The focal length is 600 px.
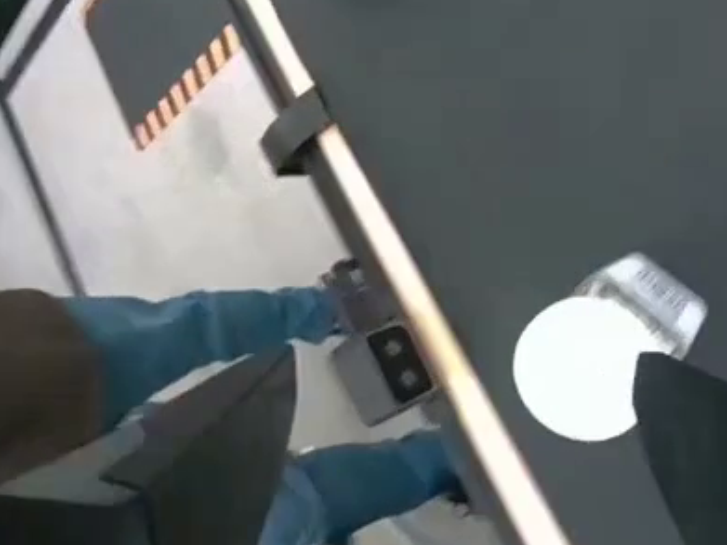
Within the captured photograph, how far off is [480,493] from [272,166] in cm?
23.8

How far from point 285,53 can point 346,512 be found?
2.228 feet

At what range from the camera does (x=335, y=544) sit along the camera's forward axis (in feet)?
2.845

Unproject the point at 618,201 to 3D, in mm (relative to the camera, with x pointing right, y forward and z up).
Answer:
(119, 272, 33)

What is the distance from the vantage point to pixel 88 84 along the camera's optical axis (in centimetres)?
196.0

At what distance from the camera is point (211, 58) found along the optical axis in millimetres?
1617

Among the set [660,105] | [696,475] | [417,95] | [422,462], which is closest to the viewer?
[696,475]

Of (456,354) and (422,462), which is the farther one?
(422,462)

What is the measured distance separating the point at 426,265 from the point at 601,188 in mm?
105

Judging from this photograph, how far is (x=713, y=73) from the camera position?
24.2 cm

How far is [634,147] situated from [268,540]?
70.0 centimetres

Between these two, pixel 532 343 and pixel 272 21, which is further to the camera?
pixel 272 21

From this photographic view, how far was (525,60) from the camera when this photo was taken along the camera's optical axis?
0.950ft

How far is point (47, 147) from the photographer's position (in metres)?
2.143

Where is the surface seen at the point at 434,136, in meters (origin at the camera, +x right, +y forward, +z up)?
(0.039, 0.325, 0.074)

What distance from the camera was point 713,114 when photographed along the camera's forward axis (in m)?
0.244

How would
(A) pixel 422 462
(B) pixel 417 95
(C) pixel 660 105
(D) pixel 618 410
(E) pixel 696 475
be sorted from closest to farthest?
(E) pixel 696 475
(D) pixel 618 410
(C) pixel 660 105
(B) pixel 417 95
(A) pixel 422 462

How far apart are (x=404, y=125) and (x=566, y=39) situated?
0.097 metres

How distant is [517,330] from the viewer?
31.1 cm

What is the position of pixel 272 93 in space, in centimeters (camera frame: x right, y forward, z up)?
(-5.7, 38.9, 11.4)

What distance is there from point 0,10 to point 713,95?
0.563 metres

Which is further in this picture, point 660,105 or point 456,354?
point 456,354

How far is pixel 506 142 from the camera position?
30.1 cm
